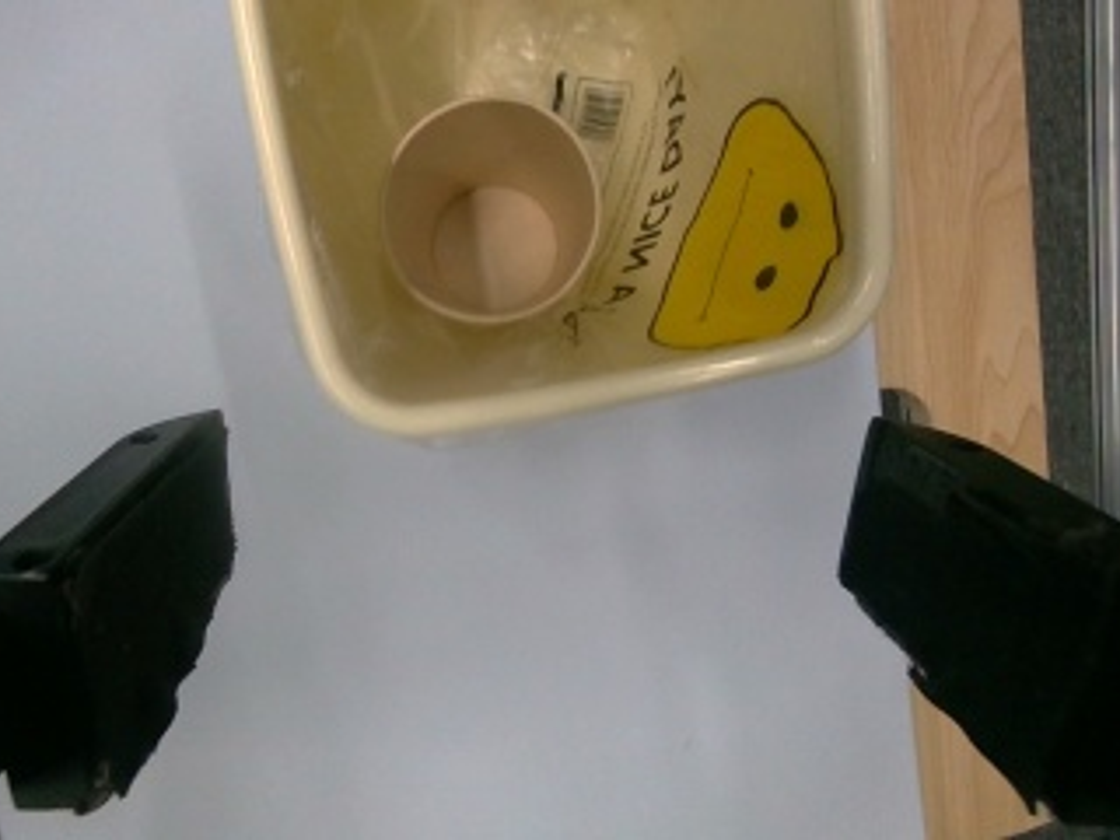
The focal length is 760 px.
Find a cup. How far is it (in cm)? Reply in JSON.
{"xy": [491, 183], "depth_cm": 31.8}
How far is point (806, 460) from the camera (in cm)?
36.0
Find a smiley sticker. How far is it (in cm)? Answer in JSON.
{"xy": [764, 239], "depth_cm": 24.2}
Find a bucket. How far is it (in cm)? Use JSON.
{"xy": [715, 96], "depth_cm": 26.3}
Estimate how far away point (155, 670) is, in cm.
7.5
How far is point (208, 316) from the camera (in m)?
0.332
